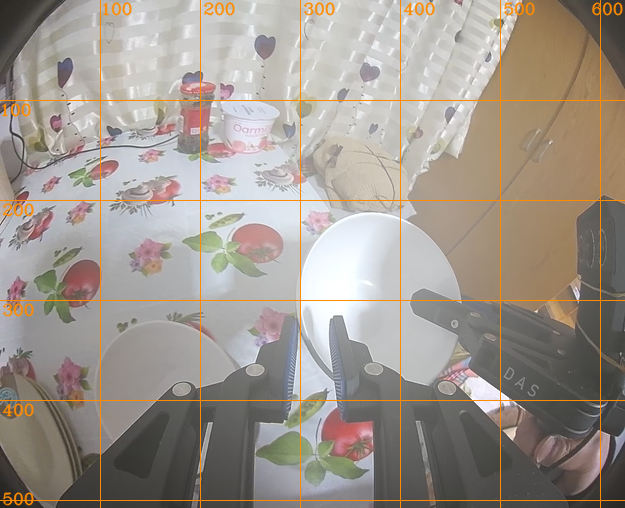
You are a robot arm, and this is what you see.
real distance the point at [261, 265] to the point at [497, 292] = 86.3 centimeters
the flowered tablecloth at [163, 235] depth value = 26.7 centimeters
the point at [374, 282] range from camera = 17.6 centimeters
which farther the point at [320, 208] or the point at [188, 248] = the point at [320, 208]
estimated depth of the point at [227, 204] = 33.1 centimeters
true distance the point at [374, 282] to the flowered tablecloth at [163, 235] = 25.9 centimeters
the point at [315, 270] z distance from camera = 14.7 centimeters
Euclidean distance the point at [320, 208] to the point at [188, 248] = 21.4 centimeters
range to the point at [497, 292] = 69.3 centimeters
